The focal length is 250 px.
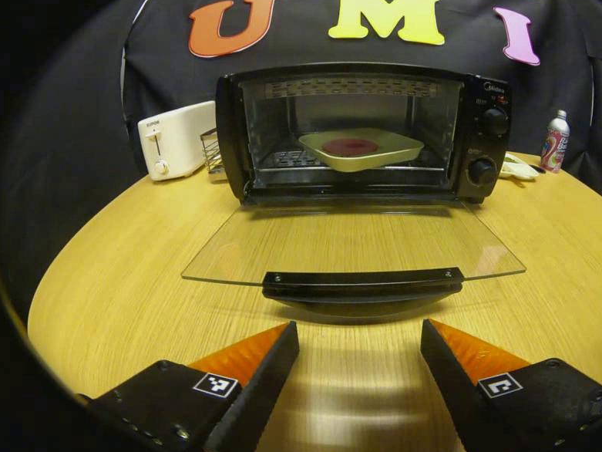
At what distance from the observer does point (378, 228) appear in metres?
0.25

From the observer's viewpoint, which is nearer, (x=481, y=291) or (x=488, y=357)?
(x=488, y=357)

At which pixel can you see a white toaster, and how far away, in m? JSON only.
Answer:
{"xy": [171, 139], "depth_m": 0.393}

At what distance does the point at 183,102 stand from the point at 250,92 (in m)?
0.53

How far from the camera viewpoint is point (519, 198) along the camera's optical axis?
0.26 m

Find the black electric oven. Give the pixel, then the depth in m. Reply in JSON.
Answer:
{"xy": [483, 135], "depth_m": 0.192}

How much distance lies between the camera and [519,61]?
0.36 metres

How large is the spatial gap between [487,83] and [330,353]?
31.5cm

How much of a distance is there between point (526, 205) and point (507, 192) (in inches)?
1.76

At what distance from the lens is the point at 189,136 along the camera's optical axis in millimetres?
423

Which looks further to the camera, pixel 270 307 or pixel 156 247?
pixel 156 247

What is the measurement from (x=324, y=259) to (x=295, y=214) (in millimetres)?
91

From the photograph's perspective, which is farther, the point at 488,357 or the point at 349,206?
the point at 349,206

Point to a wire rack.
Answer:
(210, 160)

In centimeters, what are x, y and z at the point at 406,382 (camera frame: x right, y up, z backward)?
(5.7, -11.2, -11.3)

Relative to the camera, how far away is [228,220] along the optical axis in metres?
0.30

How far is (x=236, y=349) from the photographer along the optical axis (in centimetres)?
11.5

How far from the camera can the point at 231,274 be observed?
22.1 centimetres

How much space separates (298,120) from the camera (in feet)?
1.33

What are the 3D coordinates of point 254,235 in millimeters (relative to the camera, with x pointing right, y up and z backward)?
(-52, -12, -270)
